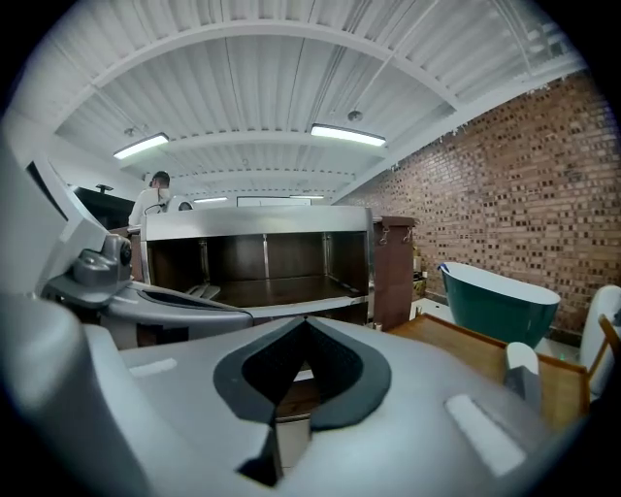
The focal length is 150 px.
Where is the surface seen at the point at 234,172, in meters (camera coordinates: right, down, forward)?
(-1.940, -1.929, 3.362)

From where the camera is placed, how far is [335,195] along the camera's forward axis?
531.4 cm

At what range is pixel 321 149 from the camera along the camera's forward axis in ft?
9.062

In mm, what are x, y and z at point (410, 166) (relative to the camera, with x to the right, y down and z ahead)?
(1790, -1389, 2066)

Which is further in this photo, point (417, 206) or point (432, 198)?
point (417, 206)

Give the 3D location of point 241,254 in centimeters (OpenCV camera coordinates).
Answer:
(-37.4, 5.0, 77.1)

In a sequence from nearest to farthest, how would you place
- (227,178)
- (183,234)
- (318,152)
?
(183,234) → (318,152) → (227,178)

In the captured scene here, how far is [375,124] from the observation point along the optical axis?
1923 mm

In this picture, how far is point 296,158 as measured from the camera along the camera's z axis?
3.089 m

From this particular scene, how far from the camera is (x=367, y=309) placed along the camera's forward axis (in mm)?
467

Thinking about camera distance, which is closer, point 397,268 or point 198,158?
point 397,268

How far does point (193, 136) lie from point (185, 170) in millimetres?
1444

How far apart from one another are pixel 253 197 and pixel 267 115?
1298mm

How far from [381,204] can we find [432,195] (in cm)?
121.8

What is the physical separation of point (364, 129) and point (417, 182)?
129.6cm

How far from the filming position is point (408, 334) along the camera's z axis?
399 millimetres

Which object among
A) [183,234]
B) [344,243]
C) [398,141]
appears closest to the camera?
[183,234]

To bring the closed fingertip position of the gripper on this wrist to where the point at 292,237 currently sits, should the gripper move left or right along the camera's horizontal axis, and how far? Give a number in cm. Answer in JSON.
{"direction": "left", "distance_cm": 8.5}

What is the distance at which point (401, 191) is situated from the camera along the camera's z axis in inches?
93.72

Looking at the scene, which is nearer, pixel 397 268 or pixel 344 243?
pixel 397 268

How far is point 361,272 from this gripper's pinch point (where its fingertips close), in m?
0.457

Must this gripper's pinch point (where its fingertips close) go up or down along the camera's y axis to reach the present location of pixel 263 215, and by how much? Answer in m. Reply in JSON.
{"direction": "up", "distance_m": 0.138}

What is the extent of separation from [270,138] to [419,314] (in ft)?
9.310

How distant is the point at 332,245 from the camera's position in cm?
81.9

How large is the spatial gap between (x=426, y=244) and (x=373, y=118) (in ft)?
7.180

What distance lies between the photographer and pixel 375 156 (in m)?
2.903

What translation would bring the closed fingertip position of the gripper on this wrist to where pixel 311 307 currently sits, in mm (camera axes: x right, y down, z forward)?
(18, 143, 340)
